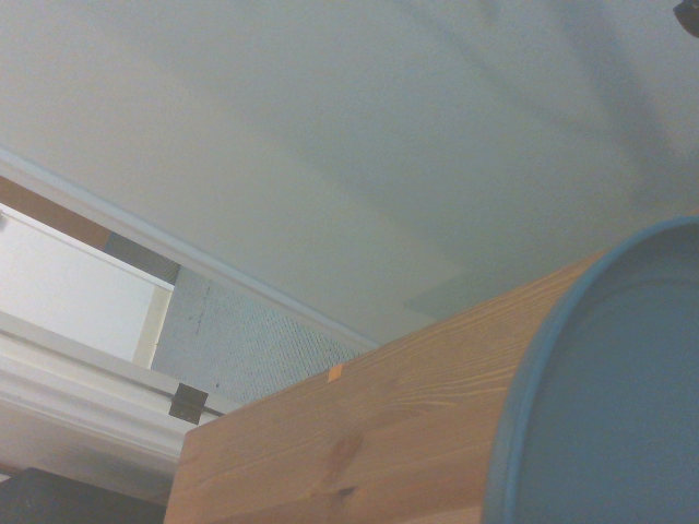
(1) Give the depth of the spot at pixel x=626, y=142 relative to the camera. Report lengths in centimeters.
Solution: 80.9
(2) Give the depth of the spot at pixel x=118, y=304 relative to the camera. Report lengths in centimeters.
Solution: 356.6
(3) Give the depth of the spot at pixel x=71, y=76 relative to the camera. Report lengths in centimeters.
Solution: 82.3
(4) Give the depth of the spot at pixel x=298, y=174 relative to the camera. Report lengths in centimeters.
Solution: 91.6
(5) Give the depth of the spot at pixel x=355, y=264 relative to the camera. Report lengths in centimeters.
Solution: 107.7
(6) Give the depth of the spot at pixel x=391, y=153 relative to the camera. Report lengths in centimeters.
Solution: 86.5
